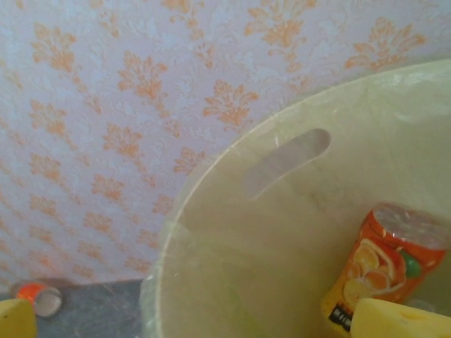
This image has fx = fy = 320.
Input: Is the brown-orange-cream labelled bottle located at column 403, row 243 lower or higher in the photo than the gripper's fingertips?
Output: Higher.
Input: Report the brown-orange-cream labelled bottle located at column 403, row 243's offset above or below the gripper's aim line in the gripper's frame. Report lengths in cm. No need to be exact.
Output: 8 centimeters down.
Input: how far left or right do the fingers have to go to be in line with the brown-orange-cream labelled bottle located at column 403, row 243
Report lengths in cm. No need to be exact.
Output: 17 centimeters to the right.
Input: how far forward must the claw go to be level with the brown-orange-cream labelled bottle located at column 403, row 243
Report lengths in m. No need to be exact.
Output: About 0.14 meters.
